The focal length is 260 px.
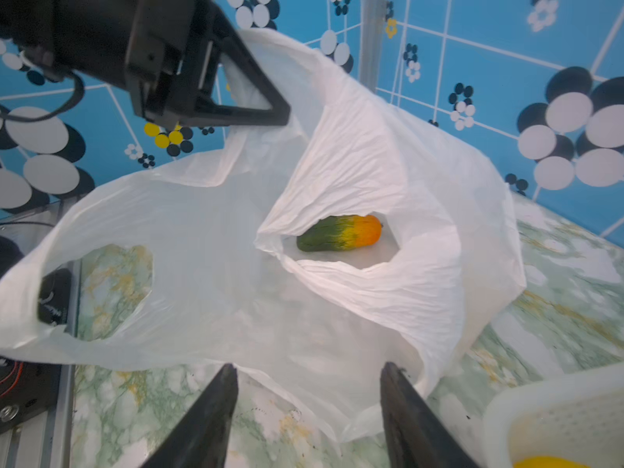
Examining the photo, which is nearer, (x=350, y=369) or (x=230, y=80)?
(x=230, y=80)

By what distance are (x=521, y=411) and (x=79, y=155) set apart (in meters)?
0.725

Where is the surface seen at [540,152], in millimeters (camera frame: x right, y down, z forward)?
(400, -134, 460)

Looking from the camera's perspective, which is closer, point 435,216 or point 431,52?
point 435,216

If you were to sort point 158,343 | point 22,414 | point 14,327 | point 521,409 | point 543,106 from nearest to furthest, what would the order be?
point 14,327
point 521,409
point 158,343
point 22,414
point 543,106

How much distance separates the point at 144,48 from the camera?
0.394 ft

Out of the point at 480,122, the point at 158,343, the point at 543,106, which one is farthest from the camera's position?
the point at 480,122

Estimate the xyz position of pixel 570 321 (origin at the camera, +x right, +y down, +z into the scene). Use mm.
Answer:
(309, 98, 320)

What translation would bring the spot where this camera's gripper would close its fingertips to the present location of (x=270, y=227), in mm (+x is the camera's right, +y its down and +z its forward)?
(-29, -52, 105)

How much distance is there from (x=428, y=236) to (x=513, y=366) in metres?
0.210

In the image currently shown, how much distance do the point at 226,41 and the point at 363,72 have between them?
646 millimetres

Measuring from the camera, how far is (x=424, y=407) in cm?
7.3

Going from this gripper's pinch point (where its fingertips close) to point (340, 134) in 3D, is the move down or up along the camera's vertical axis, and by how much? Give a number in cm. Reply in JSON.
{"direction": "up", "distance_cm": 11.4}

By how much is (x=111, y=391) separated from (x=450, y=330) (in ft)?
1.151

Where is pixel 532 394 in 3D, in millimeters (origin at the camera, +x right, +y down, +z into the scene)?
(152, 104, 185)

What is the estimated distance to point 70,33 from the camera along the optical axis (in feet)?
0.450

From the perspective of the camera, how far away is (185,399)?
0.927 ft

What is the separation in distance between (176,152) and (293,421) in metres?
0.559

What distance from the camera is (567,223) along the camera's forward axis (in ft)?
1.389

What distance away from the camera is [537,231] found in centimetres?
41.5

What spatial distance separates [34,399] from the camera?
0.278 m

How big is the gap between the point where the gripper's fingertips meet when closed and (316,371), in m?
0.221

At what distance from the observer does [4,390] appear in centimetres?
28.3

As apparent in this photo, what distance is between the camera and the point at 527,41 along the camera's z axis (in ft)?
1.375

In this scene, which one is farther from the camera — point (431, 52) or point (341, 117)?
point (431, 52)

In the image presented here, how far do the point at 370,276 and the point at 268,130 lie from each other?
5.24 inches

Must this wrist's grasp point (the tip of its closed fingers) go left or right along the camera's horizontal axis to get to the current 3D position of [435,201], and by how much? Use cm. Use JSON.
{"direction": "right", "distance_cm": 9.2}
